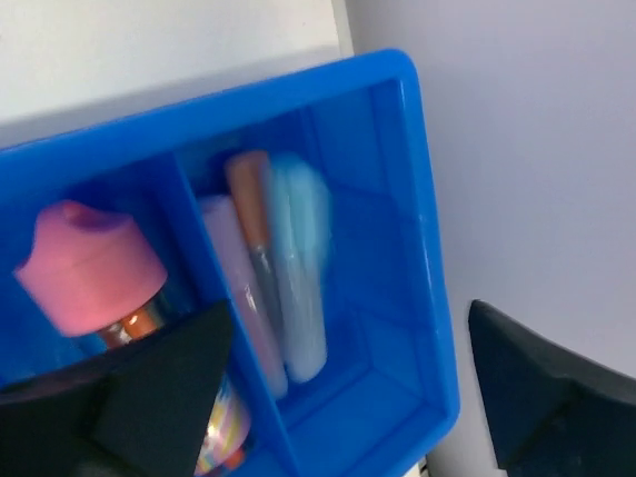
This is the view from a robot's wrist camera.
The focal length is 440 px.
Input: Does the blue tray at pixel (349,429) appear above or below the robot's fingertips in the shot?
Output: below
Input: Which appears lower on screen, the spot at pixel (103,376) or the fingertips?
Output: the spot at pixel (103,376)
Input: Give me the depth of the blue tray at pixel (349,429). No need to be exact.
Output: 10 inches
